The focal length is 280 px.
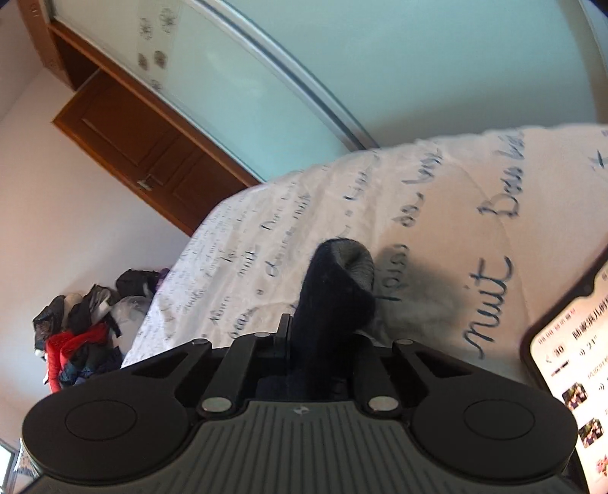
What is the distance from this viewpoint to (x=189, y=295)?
39.2cm

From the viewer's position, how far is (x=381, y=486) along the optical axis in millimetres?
33

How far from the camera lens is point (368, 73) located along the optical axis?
538 millimetres

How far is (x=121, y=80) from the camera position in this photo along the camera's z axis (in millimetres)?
1043

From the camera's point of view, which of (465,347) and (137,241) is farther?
(137,241)

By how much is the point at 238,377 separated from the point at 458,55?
1.946ft

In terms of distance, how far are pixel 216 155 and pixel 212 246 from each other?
1.055 meters

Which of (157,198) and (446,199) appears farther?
(157,198)

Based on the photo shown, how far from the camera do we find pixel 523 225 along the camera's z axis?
94mm

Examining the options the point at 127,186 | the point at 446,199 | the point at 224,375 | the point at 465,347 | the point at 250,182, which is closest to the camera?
the point at 224,375

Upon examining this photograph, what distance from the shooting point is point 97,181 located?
1.897 metres

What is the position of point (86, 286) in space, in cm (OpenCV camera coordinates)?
(-179.6, 27.5, 188.5)

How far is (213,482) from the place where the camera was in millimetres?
34

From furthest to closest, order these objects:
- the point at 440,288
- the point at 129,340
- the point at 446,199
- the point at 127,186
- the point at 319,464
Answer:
the point at 127,186 → the point at 129,340 → the point at 446,199 → the point at 440,288 → the point at 319,464

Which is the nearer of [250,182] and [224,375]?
[224,375]

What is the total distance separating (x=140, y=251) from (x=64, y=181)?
3.162 feet

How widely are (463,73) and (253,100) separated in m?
0.672

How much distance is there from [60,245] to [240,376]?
2.607 metres

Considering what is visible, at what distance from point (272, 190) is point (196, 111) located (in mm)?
1058

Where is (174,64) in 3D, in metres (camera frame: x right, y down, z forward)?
(-0.488, -0.730, 0.838)

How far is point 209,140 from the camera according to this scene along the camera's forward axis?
4.291 ft

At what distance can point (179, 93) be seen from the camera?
3.414ft

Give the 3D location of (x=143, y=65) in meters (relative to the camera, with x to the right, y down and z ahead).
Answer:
(-0.714, -0.853, 0.934)
